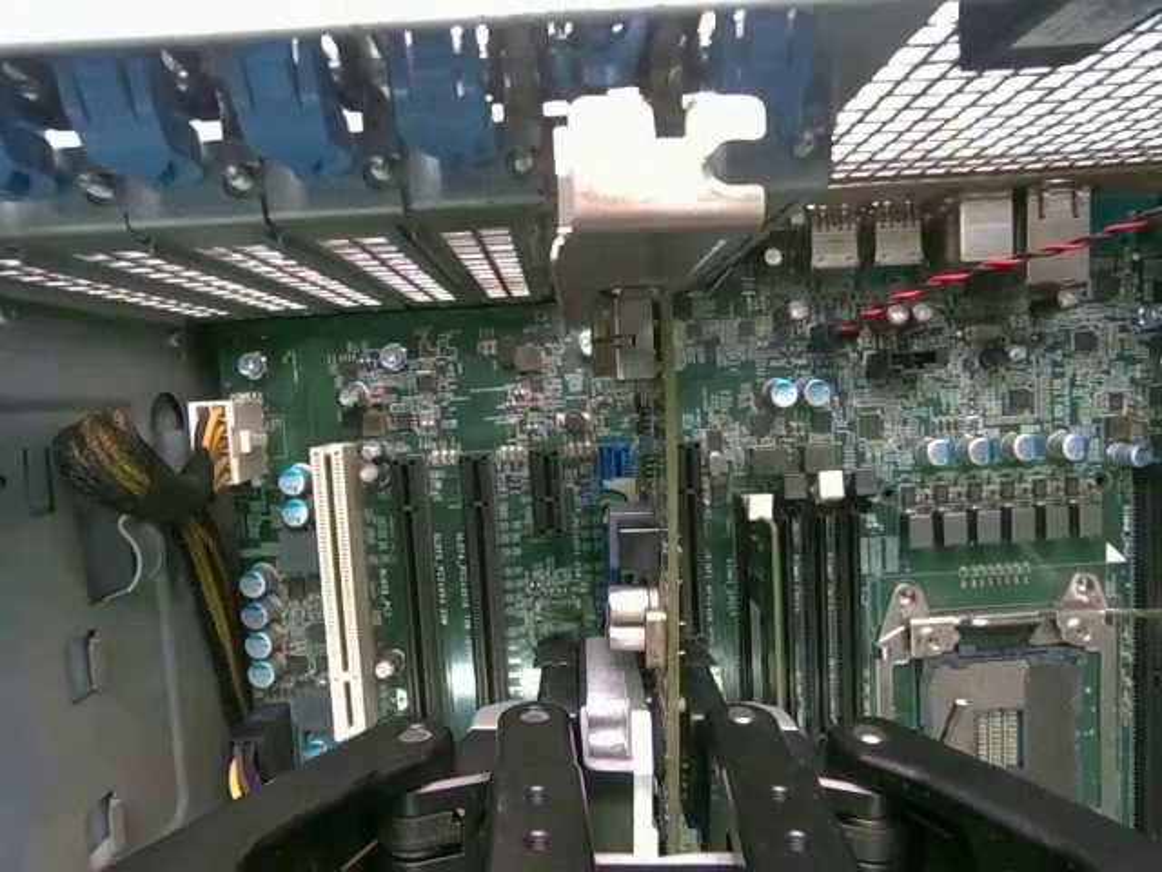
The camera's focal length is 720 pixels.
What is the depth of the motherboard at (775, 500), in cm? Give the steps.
Physical size ~ 26.3 cm
Edges: (271, 465), (1133, 525)
Size in the image = sqrt((1133 - 271)**2 + (525 - 465)**2) = 864 px
Distance = focal length * physical size / size in the image = 720 * 26.3 / 864 = 21.9 cm
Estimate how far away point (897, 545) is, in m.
0.216
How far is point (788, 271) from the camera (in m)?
0.209
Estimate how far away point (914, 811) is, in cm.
9.1
